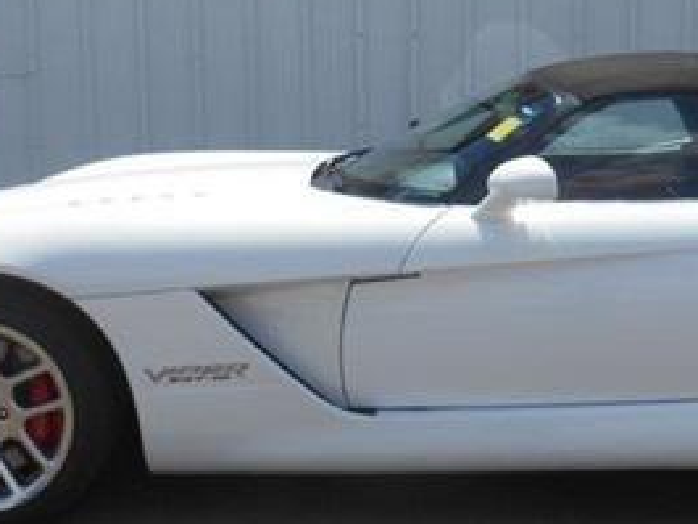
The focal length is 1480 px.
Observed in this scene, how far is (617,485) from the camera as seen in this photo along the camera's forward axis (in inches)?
173

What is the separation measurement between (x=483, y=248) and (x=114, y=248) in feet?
3.22

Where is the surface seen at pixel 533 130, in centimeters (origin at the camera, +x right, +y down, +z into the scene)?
(52, -37, 417)

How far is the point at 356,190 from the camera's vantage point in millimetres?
4292

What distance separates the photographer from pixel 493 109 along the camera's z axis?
4.50 metres

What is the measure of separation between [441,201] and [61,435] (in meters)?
1.19

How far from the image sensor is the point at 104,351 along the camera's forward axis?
159 inches

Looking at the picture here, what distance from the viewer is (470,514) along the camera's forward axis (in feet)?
13.9

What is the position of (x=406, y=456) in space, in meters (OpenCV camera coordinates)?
(0.16, 0.51, 3.96)

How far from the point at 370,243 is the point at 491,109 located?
2.62 feet

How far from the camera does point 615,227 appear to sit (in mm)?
3935

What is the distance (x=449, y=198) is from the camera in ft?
13.4

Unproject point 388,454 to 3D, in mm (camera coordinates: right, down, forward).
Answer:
(108, 507, 3962)

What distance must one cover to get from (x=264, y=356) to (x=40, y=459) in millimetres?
675

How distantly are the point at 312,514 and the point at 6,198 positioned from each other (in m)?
1.30

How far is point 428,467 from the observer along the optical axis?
398cm

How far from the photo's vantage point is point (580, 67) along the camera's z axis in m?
4.58
